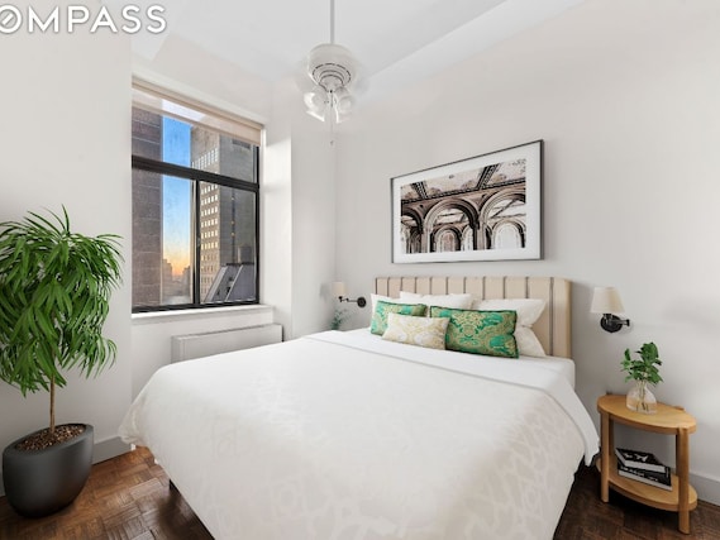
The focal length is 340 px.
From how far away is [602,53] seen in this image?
2.17m

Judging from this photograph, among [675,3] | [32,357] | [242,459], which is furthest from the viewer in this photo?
[675,3]

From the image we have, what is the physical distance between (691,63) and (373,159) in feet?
7.75

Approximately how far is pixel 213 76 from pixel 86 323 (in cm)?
248

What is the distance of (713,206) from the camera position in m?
1.80

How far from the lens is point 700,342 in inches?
72.1

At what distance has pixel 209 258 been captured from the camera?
3374 mm

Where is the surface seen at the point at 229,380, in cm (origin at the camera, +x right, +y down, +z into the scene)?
(-64, 54, 165)

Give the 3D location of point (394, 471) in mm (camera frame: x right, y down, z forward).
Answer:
(95, 559, 936)

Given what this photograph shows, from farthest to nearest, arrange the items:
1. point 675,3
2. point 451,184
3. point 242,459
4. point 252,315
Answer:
point 252,315 → point 451,184 → point 675,3 → point 242,459

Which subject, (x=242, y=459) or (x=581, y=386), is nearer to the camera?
(x=242, y=459)

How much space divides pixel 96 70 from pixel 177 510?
8.89 feet

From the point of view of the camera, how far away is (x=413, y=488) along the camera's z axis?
88 cm

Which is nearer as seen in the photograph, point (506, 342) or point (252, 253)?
point (506, 342)

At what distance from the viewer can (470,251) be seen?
9.07ft

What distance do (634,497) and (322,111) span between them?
2636 millimetres

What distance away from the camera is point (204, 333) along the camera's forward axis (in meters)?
3.00

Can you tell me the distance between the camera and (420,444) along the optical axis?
3.48 ft

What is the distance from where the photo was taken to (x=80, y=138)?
2155 millimetres

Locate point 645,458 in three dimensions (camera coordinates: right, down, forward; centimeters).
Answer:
(156, 103, 183)

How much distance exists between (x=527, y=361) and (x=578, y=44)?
2.14 meters

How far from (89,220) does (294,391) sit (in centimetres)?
180
